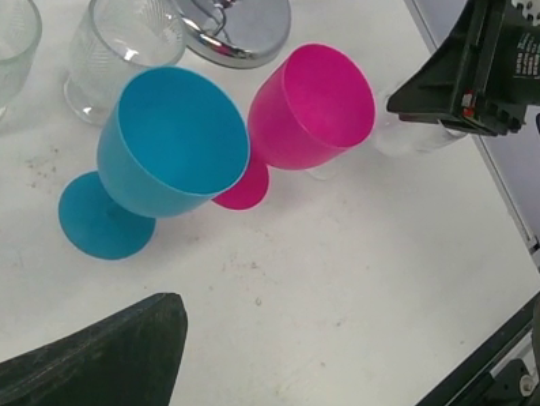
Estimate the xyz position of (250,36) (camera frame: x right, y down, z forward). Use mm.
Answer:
(-16, -169, 624)

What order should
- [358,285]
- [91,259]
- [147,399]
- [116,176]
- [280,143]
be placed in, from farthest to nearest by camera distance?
[358,285]
[91,259]
[280,143]
[116,176]
[147,399]

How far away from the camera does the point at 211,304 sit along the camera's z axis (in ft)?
1.717

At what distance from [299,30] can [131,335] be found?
1.964 ft

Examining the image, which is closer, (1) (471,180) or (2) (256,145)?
(2) (256,145)

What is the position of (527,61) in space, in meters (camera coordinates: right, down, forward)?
(0.179, -0.099, 0.391)

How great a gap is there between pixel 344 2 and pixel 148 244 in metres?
0.401

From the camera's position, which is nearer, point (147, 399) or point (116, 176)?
point (147, 399)

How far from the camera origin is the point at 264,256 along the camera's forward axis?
0.564 meters

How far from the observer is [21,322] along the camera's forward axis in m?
0.454

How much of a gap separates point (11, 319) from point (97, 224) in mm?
93

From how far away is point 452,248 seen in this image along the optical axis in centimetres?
68.8

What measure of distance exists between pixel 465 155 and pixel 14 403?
2.416ft

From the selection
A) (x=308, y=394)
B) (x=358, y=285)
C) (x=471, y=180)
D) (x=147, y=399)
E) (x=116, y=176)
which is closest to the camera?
(x=147, y=399)

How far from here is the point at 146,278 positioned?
0.506 m

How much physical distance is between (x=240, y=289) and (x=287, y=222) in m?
0.087

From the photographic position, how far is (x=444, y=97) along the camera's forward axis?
44.5cm

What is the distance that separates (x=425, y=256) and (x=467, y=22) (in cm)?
30.6

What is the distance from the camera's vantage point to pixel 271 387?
524mm

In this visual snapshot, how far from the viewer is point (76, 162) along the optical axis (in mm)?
511

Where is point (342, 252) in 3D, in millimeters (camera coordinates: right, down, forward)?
(76, 52, 608)

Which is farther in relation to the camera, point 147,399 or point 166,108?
point 166,108

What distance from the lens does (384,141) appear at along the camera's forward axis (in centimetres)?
54.7
